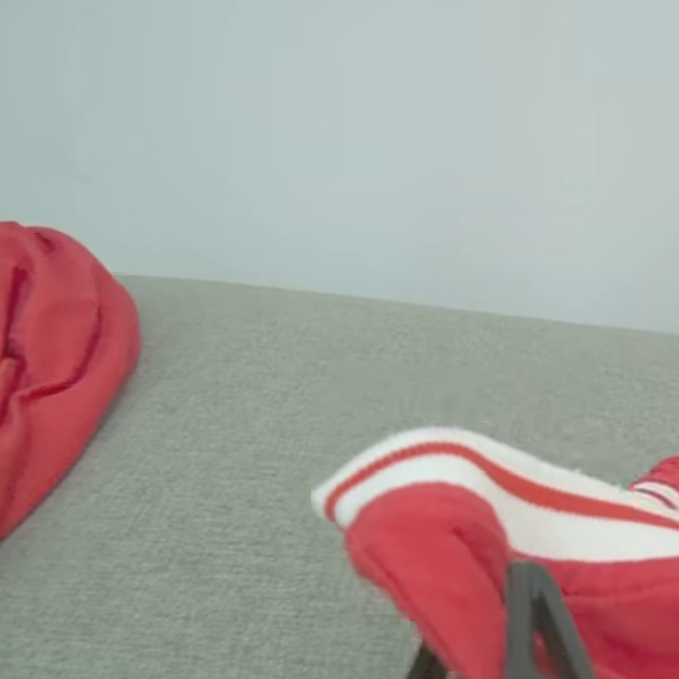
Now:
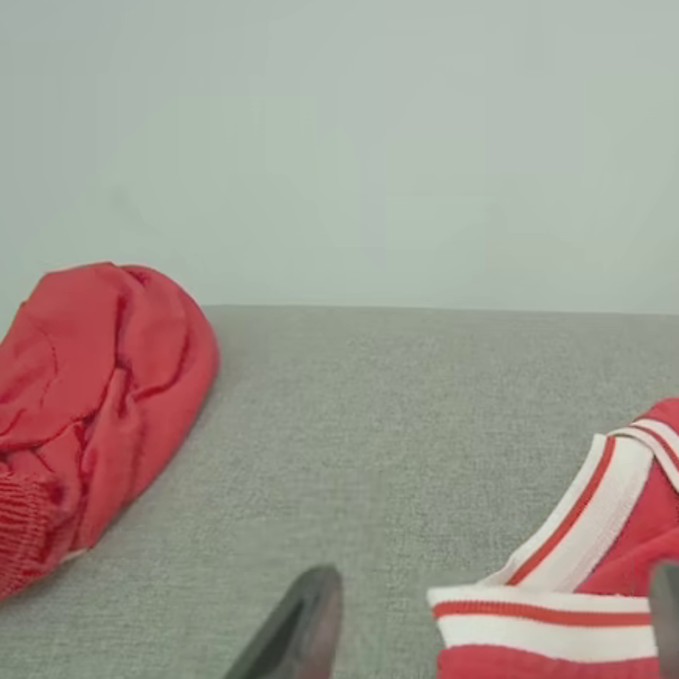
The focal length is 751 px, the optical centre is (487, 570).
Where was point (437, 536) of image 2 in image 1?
[382, 616]
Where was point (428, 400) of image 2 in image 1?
[383, 425]
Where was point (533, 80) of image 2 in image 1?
[528, 53]
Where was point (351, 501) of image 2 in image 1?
[280, 558]
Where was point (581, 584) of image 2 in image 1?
out of view
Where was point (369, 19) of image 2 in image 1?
out of view
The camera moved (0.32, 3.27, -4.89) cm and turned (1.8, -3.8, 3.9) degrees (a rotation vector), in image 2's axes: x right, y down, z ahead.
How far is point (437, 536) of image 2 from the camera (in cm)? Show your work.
In image 1: (382, 616)
Lens distortion: small
Without the rotation = (382, 616) rotated by (-1.8, 3.8, -3.9) degrees = (436, 645)
Shift in y = 645 - 536 = 109 px
Pixels from centre = 645 - 570 = 75 px
Depth = (focal length * move down - pixels from centre * move ahead) / shift = (751 * 3.27 - 75 * (-4.89)) / 109 = (2455.77 - (-366.75)) / 109 = 2822.52 / 109 = 25.9 cm
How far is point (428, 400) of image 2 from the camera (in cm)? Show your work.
In image 1: (383, 425)
Lens distortion: small
Without the rotation = (383, 425) rotated by (-1.8, 3.8, -3.9) degrees = (425, 456)
Shift in y = 456 - 400 = 56 px
Pixels from centre = 456 - 570 = -114 px
Depth = (focal length * move down - pixels from centre * move ahead) / shift = (751 * 3.27 - (-114) * (-4.89)) / 56 = (2455.77 - 557.46) / 56 = 1898.31 / 56 = 33.9 cm
